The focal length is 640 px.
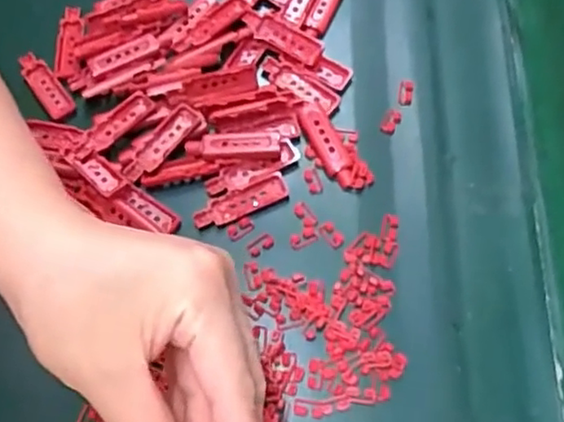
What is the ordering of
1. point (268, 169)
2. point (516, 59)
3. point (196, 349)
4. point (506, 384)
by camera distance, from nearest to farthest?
point (196, 349), point (506, 384), point (268, 169), point (516, 59)

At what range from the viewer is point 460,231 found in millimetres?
355

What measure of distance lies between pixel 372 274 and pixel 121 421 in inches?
6.41

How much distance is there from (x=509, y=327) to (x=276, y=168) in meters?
0.15

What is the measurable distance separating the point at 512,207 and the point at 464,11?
0.13 metres

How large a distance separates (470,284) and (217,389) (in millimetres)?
176

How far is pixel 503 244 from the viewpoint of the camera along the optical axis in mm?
352

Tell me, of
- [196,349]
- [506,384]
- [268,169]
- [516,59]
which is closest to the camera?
[196,349]

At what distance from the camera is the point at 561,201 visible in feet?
1.22

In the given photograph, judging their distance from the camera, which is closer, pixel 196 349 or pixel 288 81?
pixel 196 349

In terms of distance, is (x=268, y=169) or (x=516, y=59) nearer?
(x=268, y=169)

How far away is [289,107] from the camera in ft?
1.23

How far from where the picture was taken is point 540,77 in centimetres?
40.7

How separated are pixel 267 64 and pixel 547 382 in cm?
23.4

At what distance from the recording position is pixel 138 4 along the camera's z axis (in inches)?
16.24

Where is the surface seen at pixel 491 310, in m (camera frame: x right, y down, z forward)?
(0.108, 0.051, 0.336)

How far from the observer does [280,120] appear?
0.38 m

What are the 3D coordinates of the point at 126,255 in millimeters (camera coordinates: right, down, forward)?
(-55, 16, 224)

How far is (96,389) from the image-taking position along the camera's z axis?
8.72 inches

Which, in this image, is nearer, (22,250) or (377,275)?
(22,250)

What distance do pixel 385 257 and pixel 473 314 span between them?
0.05m

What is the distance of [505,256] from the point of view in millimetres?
349

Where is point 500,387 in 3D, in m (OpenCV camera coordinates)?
(0.107, 0.086, 0.318)
